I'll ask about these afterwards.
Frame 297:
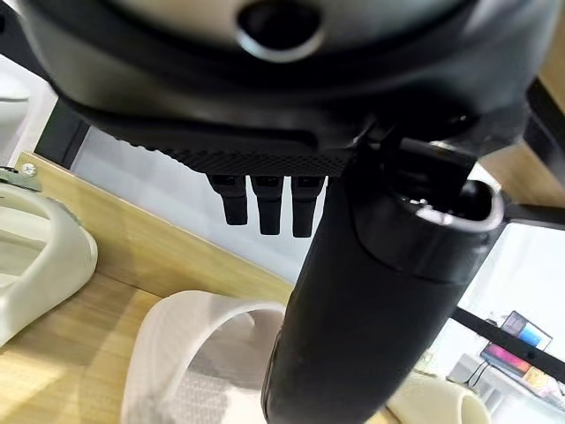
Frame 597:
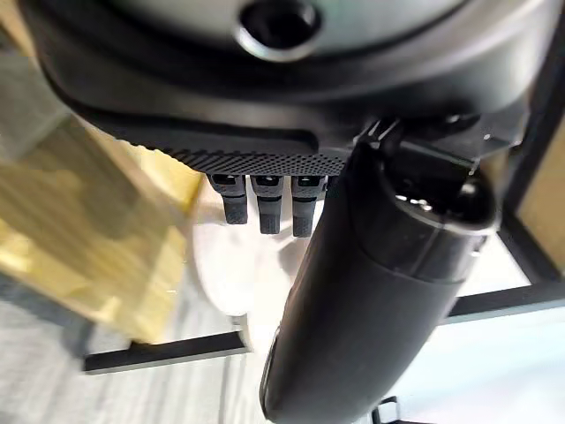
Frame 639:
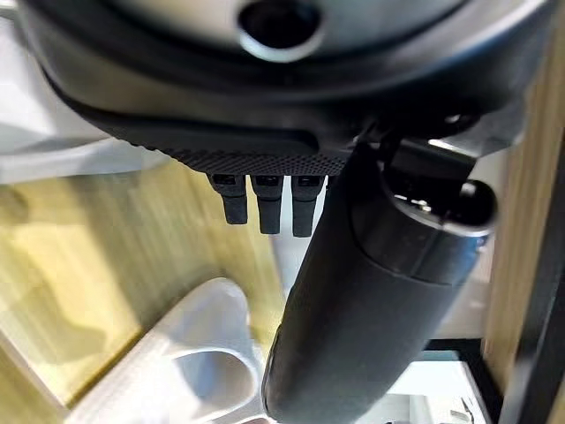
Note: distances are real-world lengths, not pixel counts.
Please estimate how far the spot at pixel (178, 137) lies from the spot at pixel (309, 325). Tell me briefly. Approximately 5.8 centimeters.
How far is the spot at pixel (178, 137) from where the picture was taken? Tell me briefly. Approximately 6.5 centimeters.
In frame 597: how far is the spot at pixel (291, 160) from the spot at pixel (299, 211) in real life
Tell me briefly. Roughly 9.5 centimeters.
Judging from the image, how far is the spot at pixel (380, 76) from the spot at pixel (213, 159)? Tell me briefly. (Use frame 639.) About 5.6 centimeters.
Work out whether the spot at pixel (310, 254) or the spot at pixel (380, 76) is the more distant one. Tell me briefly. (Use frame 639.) I'd go with the spot at pixel (310, 254).
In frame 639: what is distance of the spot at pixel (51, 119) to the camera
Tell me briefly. Its depth is about 15.2 centimeters.
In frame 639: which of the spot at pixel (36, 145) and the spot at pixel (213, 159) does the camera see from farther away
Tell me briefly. The spot at pixel (36, 145) is the farther one.
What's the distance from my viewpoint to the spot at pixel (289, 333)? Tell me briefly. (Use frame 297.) Depth: 7.9 centimeters.
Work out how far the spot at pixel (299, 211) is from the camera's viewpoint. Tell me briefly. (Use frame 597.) The depth is 17.6 centimeters.
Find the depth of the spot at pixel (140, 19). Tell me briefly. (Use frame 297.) Approximately 4.0 centimeters.
